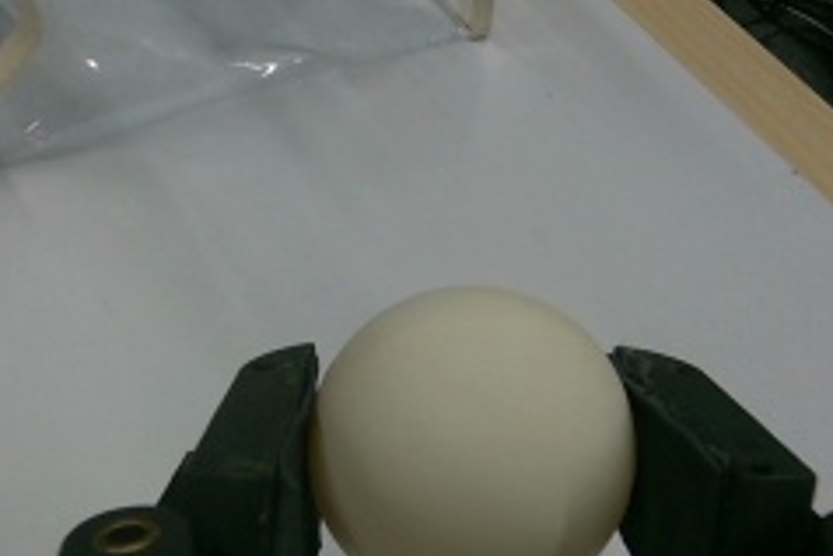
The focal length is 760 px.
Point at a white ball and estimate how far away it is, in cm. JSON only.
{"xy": [470, 428], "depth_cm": 8.1}
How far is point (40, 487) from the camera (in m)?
0.21
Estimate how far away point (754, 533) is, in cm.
7.2
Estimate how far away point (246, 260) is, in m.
0.26
